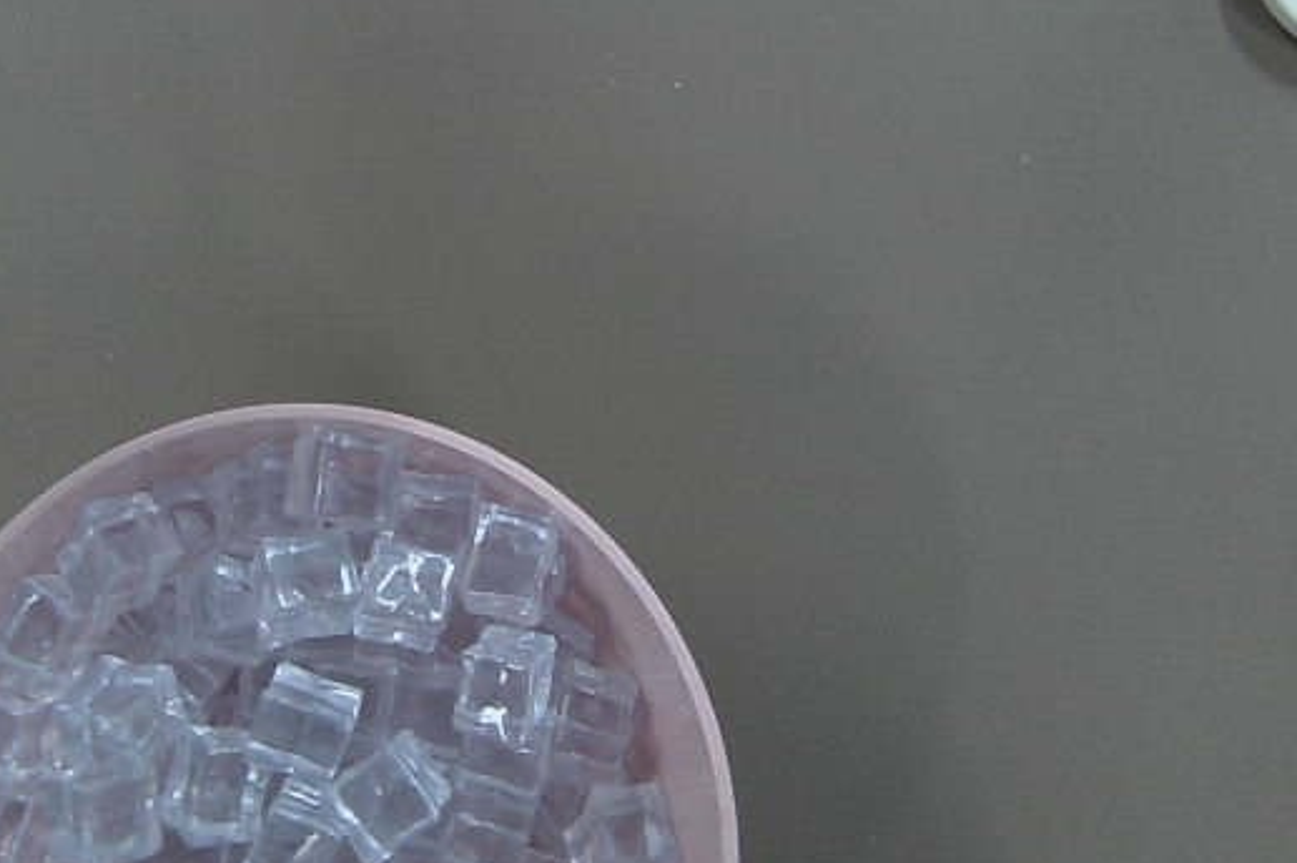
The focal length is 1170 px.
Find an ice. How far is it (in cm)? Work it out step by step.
Pixel: (390, 794)
Edges: (344, 831), (433, 766)
Apparent span = √((433 − 344)² + (831 − 766)²) = 110 px
True span ≈ 2.7 cm
Distance from the camera = focal length × true span / apparent span = 1170 × 2.7 / 110 = 28.7 cm
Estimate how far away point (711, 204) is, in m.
0.379
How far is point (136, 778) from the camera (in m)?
0.294
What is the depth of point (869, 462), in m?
0.365
